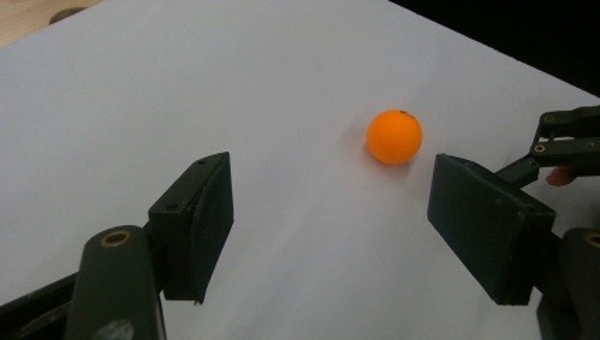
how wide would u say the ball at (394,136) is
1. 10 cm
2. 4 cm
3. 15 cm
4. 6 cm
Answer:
2.
